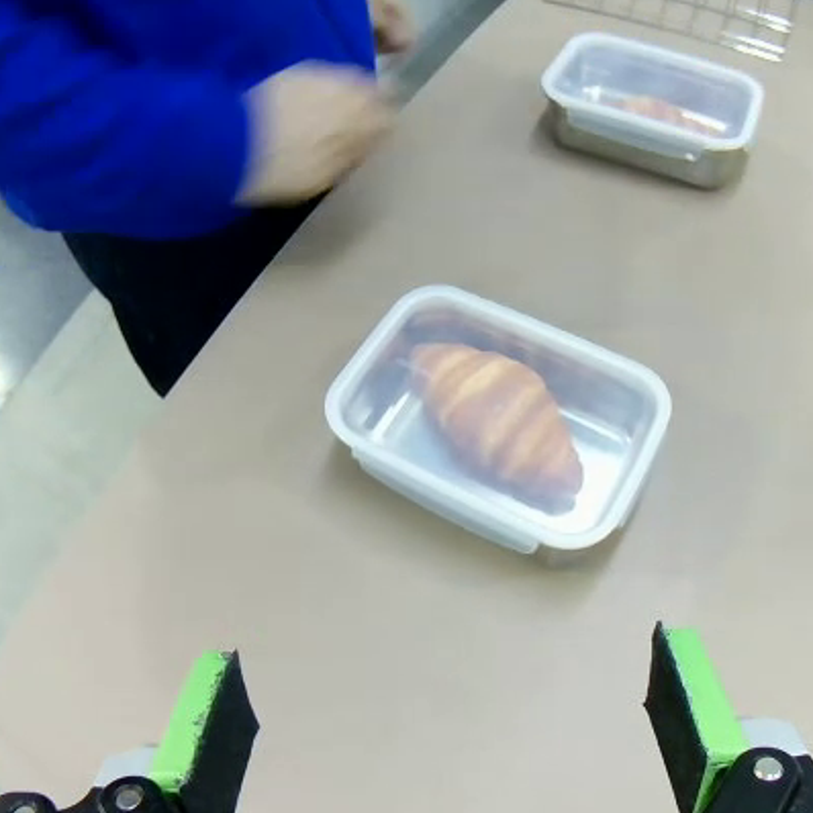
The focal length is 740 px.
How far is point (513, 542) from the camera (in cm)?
44.5
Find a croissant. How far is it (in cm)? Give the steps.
Pixel: (499, 413)
Endpoints: (413, 376), (582, 464)
Size in pixels = √((582 − 413)² + (464 − 376)²) = 191 px
Actual size ≈ 12.9 cm
Distance from the camera = focal length × actual size / size in pixels = 740 × 12.9 / 191 = 50.0 cm
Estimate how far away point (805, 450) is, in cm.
47.3
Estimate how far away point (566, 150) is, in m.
0.637
